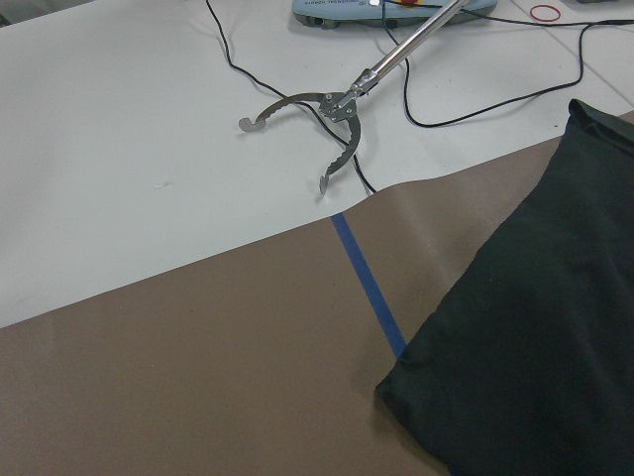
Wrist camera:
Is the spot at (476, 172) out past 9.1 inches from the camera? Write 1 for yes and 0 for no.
1

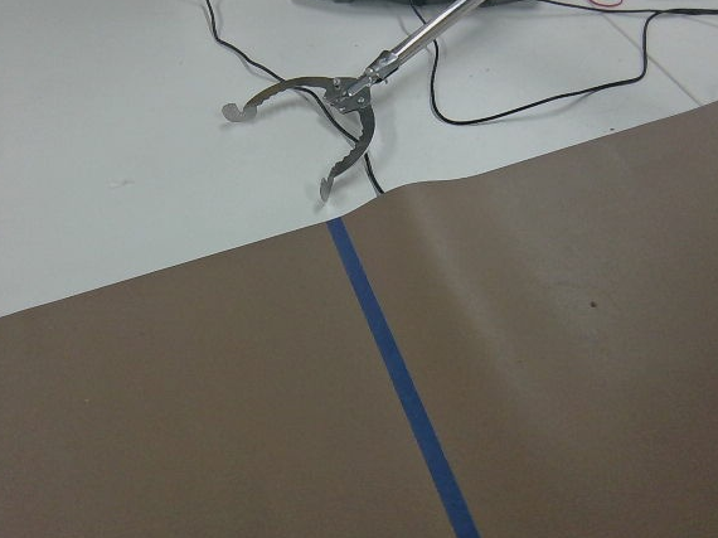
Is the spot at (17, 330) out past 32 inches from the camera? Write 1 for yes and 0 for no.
0

